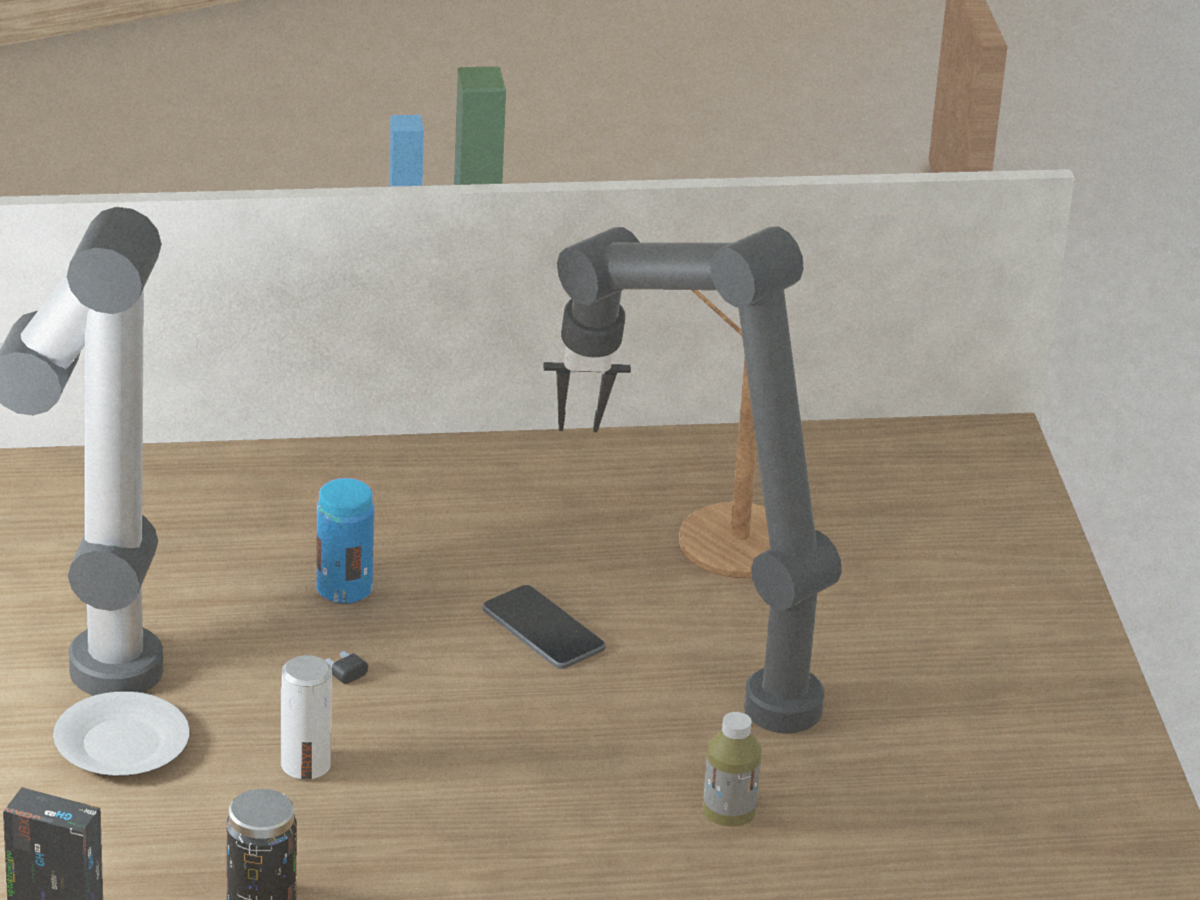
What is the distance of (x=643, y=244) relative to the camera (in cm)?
414.6

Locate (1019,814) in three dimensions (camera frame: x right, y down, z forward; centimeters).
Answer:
(45.2, 39.3, 415.2)

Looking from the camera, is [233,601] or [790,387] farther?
[233,601]

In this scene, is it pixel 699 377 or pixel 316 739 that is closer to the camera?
pixel 316 739

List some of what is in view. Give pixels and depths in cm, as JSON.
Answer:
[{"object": "can", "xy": [306, 717], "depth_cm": 408.9}, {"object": "plate", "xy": [121, 733], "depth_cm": 418.6}]

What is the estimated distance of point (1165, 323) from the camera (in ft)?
21.378

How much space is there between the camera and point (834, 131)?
701.8 centimetres

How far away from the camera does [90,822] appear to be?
3.786 metres

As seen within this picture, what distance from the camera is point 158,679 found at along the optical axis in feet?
13.989

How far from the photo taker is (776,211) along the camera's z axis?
15.103 ft

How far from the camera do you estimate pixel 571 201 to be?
455.7cm

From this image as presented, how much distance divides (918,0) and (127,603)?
3.639 meters

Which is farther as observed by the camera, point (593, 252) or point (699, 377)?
point (699, 377)

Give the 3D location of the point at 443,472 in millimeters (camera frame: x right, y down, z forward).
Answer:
(-189, 27, 4644)

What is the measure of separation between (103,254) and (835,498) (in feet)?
3.580

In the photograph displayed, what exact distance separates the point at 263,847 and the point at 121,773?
288 millimetres

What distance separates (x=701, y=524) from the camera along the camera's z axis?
4.554m

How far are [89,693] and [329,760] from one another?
0.295 meters
